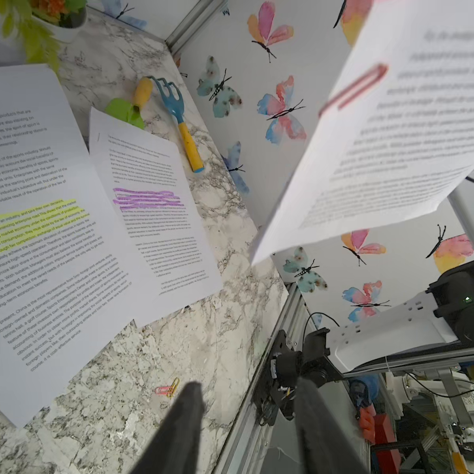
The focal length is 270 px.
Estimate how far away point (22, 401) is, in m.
0.242
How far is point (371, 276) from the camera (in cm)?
75.6
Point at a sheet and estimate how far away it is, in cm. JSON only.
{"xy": [139, 165], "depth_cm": 46.0}
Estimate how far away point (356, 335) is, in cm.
46.2
